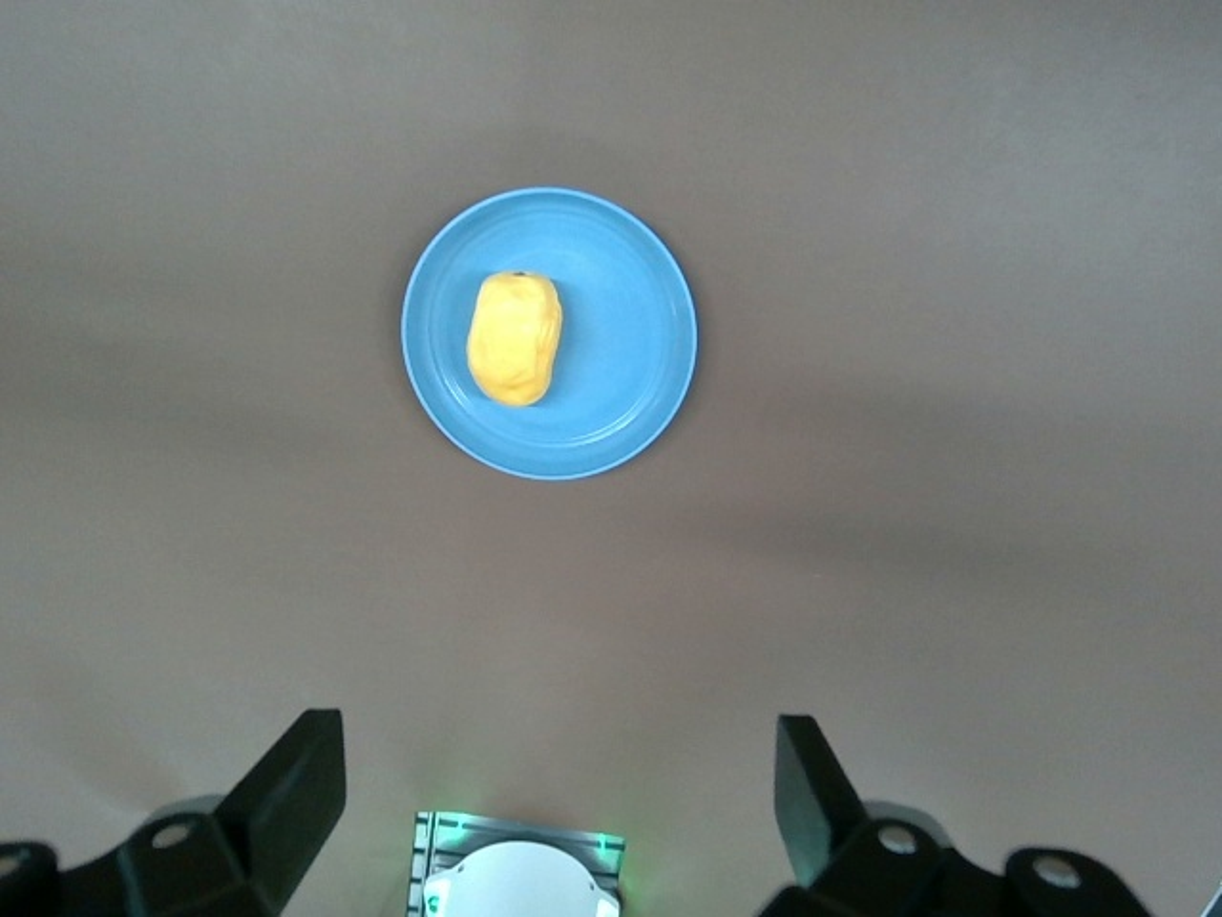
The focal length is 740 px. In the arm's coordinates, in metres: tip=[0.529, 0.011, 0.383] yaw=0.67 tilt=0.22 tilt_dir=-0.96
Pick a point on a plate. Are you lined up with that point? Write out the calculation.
Plate: at (625, 358)
Going straight down, the gripper lands at: (600, 367)
Gap right in the picture ≈ 0.017 m
Gap up in the picture ≈ 0.007 m
Picture right, in the arm's axes = (cos(yaw), sin(yaw)) = (cos(0.67), sin(0.67)) = (0.784, 0.621)
Picture up, in the arm's axes = (-sin(yaw), cos(yaw)) = (-0.621, 0.784)
Move = gap right · picture right + gap up · picture up = 0.017 · (0.784, 0.621) + 0.007 · (-0.621, 0.784) = (0.009, 0.016) m
Goal = tip + move = (0.529, 0.011) + (0.009, 0.016) = (0.538, 0.027) m
Distance to move = √(0.009² + 0.016²) = 0.018 m
Lined up (within 0.02 m)? 0.018 < 0.02, so yes
